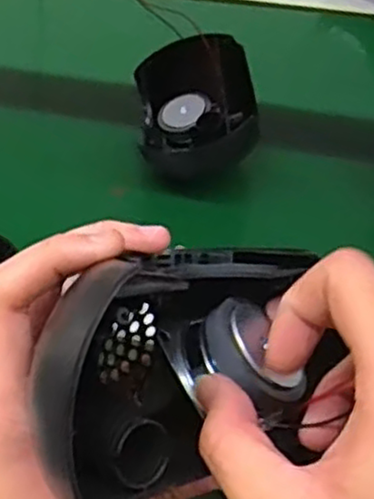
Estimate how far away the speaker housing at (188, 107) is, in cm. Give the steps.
Edges: (197, 34), (197, 181)
True size ~ 11.7 cm
Size in pixels = 181 - 34 = 147 px
Focal length ~ 720 px
Distance = focal length * true size / size in pixels = 720 * 11.7 / 147 = 57.3 cm
